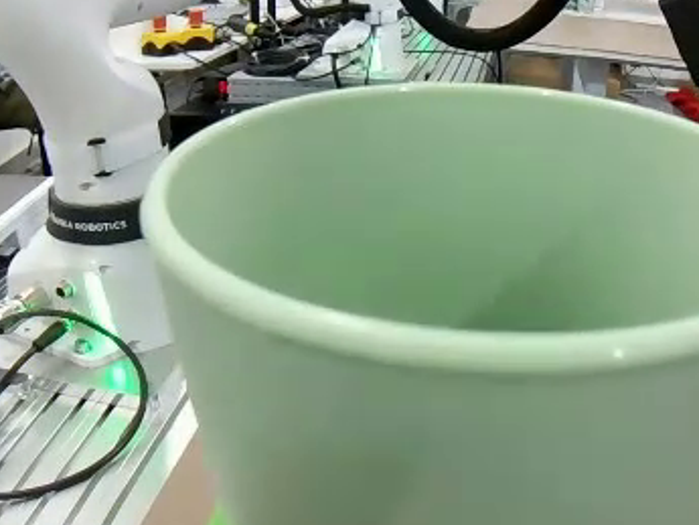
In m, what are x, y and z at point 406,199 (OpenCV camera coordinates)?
(0.010, -0.011, 0.124)

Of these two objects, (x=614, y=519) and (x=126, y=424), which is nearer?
(x=614, y=519)

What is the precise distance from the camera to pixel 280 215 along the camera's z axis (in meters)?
0.114

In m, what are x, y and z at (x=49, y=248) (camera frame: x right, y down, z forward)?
(-0.282, -0.013, 0.647)

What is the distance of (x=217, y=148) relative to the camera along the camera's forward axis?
0.099 meters

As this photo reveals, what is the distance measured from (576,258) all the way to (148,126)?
54.7cm

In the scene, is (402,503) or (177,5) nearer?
(402,503)

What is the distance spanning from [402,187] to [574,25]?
1.719m

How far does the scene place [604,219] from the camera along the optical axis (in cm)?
11.5

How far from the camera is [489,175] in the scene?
0.123 meters

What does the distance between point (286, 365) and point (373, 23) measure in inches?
64.72

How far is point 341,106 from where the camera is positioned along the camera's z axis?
0.114m

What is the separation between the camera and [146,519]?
32.2 cm

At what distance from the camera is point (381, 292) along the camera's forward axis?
0.130m

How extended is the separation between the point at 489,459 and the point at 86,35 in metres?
0.560

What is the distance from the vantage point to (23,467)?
551mm

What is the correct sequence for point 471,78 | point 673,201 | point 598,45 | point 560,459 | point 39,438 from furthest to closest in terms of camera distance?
point 471,78 → point 598,45 → point 39,438 → point 673,201 → point 560,459

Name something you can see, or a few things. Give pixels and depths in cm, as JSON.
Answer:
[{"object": "tumbler", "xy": [481, 428], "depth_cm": 5.8}]
